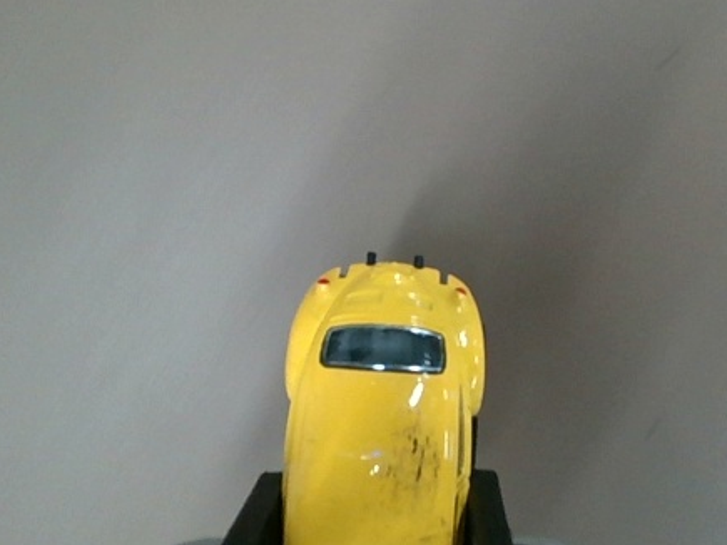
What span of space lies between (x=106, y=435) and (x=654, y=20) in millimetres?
300

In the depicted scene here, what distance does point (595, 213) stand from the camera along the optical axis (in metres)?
0.284

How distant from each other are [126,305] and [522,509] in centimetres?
19.4

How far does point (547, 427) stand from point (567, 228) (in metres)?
0.090

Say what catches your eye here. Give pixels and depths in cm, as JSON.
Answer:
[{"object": "car", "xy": [380, 423], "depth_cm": 13.2}]

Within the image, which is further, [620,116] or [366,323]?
[620,116]

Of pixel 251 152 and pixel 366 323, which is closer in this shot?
pixel 366 323

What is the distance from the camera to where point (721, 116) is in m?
0.284

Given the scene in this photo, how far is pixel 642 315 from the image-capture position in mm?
288

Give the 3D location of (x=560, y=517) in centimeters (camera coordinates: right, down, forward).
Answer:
(9.0, 11.2, 29.1)

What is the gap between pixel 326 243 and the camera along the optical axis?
0.915ft

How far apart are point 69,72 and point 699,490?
334mm

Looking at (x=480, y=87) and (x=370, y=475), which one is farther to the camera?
(x=480, y=87)

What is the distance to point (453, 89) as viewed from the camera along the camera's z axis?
0.278 m

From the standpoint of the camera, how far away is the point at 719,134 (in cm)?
28.5

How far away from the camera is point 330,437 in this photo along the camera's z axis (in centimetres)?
13.3

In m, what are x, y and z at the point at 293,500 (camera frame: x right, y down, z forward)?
(-0.014, 0.047, 0.135)

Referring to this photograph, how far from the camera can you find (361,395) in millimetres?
133
